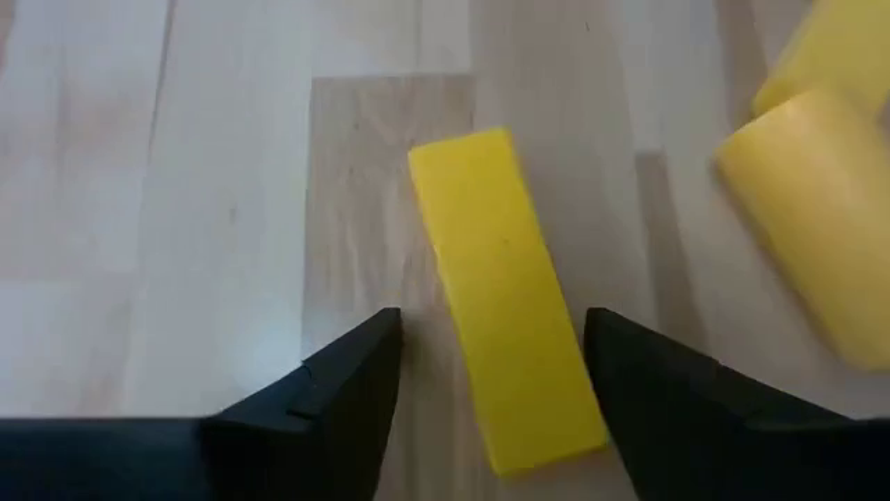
Splitting the image down the middle and listing items per half, on which half's list, right or left, does the yellow bar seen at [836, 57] appear?
Answer: Right.
If a laser dot intended for the yellow block seen at [543, 425] fell on the yellow bar, would the dot be off to the left or right of where it should be?
Answer: Right.
Scanning the photo bottom row first and moving up, which gets encountered later, the yellow bar or the yellow block seen at [543, 425]?
Answer: The yellow bar.
If a gradient fades the image to black at its bottom edge, which of the yellow bar or the yellow block seen at [543, 425] would be dimmed more?
Answer: The yellow block.
